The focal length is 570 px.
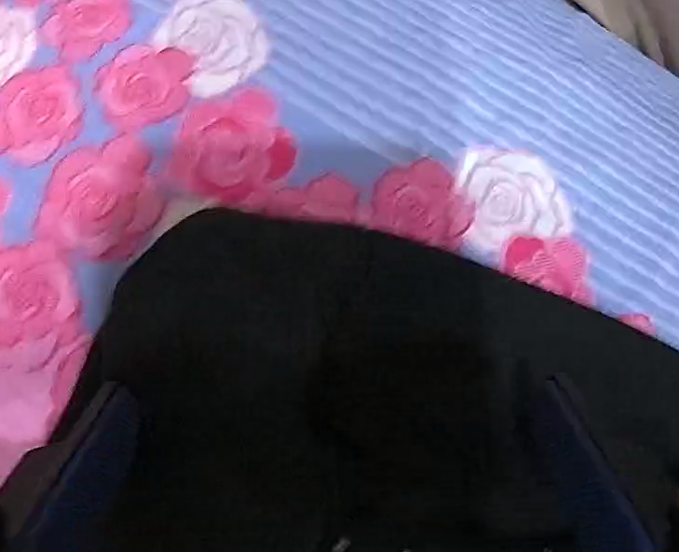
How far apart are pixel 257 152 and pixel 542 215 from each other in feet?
0.27

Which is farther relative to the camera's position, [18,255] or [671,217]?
[671,217]

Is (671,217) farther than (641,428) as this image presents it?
Yes

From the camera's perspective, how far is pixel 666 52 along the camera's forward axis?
0.19 meters

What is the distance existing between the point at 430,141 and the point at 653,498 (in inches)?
4.55

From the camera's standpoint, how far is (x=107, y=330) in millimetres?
126

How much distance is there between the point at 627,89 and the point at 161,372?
0.600 feet

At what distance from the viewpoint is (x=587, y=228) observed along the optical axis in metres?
0.16

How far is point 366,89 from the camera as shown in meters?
0.17

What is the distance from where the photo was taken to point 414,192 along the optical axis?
153 millimetres

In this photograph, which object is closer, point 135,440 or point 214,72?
point 135,440

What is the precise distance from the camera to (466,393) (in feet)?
0.43

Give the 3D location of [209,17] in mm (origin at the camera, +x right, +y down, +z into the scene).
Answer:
(-42, -82, 166)

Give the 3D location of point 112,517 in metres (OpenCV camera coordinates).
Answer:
(-0.048, 0.052, 0.109)

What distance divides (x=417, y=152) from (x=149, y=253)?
0.08 metres

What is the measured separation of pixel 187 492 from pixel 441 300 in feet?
0.24

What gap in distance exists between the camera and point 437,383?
0.434ft

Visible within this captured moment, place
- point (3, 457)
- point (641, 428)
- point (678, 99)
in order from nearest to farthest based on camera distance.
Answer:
point (3, 457) < point (641, 428) < point (678, 99)

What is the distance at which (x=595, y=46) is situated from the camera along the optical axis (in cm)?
19.3

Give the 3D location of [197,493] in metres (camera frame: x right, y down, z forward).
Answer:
(-0.030, 0.047, 0.114)

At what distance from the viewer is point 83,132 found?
14.3 centimetres

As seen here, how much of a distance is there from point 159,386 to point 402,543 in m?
0.06

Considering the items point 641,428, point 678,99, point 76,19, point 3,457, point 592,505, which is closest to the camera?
point 592,505
